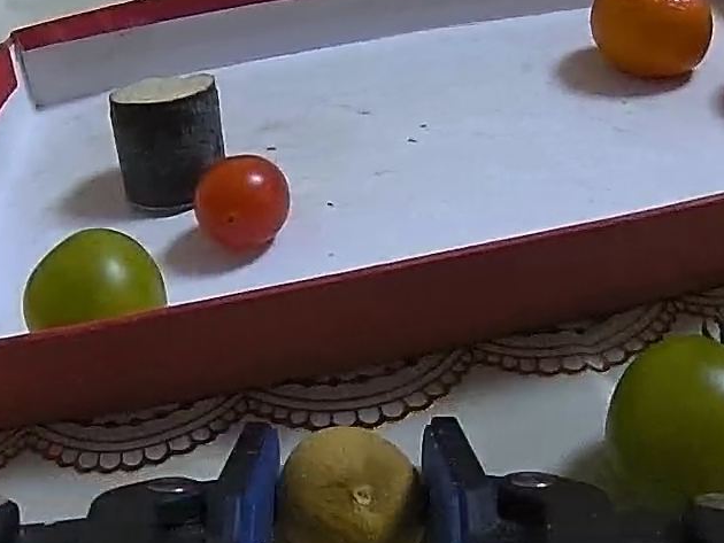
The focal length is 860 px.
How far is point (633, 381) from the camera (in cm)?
14.9
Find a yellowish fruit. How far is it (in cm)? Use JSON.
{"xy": [354, 503], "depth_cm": 13.3}
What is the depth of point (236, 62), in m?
0.337
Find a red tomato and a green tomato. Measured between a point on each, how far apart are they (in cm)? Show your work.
Red tomato: at (239, 202), depth ≈ 22.6 cm
Green tomato: at (99, 274), depth ≈ 18.8 cm
Gap across the image ≈ 3.2 cm
Depth gap = 22.6 − 18.8 = 3.8 cm
Total distance = √(gap across the image² + depth gap²) = √(3.2² + 3.8²) = 5.0 cm
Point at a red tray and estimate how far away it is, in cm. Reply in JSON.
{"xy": [482, 181], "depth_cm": 25.1}
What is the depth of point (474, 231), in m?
0.232
